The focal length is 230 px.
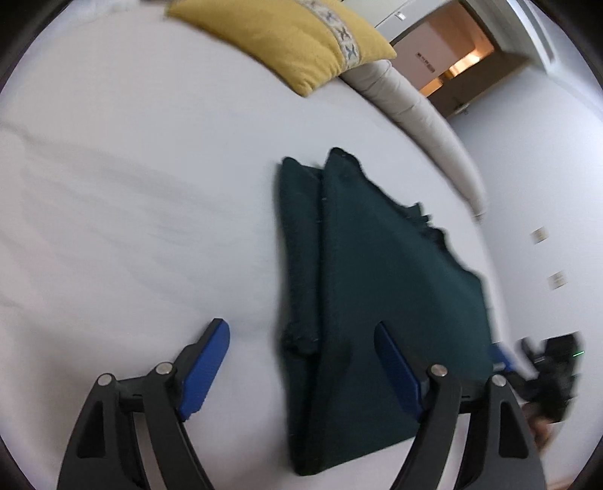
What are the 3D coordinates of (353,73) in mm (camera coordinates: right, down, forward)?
(160, -538, 492)

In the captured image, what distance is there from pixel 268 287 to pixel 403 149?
559 mm

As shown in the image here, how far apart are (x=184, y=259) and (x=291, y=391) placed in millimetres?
97

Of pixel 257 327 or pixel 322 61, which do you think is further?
pixel 322 61

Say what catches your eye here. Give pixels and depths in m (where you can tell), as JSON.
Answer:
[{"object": "long beige bolster", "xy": [415, 109], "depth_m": 0.534}, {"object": "yellow cushion", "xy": [286, 42]}, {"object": "dark green garment", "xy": [377, 283], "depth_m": 0.183}, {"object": "lit doorway", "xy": [452, 57]}]

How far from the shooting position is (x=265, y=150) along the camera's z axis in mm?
189

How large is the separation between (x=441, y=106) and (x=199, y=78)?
7.398ft

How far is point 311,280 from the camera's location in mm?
146

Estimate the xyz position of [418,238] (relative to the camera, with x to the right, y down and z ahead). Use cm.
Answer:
(15.8, -2.7, 27.2)

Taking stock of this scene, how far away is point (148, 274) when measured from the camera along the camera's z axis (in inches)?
3.90

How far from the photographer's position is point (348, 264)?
170 millimetres

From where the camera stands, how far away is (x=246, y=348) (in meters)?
0.115

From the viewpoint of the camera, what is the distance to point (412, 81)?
2.190m

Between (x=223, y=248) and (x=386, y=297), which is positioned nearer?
(x=223, y=248)

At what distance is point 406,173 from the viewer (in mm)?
426

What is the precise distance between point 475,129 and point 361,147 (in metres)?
2.020

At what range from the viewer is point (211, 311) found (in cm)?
11.2

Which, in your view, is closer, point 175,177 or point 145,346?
point 145,346
